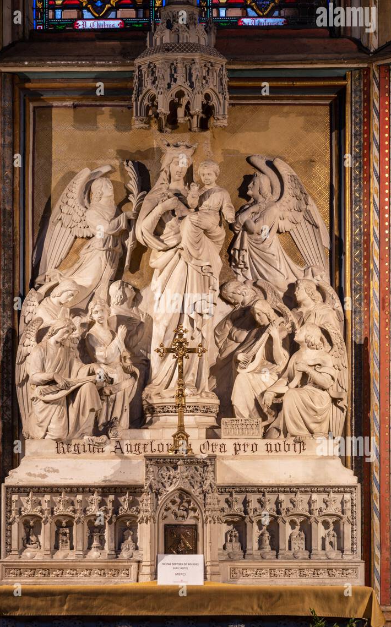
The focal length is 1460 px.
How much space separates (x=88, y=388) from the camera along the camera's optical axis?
48.3 ft

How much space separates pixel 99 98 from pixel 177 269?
2270mm

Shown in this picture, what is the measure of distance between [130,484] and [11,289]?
8.52 feet

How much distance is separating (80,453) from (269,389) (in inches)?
78.4

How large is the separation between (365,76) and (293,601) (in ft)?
18.9

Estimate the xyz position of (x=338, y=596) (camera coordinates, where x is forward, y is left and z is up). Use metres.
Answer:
(13.44, -1.31, -2.60)

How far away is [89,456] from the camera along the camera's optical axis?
14.5 metres

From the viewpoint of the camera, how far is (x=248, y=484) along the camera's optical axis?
14144mm

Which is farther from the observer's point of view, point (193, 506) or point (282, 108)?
point (282, 108)

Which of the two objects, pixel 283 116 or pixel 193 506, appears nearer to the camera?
pixel 193 506

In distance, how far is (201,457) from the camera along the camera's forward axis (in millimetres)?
13417

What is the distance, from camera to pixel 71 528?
14320 mm

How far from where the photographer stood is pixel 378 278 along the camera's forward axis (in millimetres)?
15295

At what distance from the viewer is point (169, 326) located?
14.9 meters

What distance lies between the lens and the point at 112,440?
14566mm

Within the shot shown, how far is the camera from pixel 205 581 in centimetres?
1340

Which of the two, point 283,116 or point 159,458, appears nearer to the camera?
point 159,458

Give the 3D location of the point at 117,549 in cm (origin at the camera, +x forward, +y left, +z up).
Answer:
(1434, 76, -231)

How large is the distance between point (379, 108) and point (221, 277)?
244 centimetres

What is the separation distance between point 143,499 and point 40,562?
1376 mm

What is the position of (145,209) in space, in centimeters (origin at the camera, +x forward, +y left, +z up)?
(1521, 52, 108)
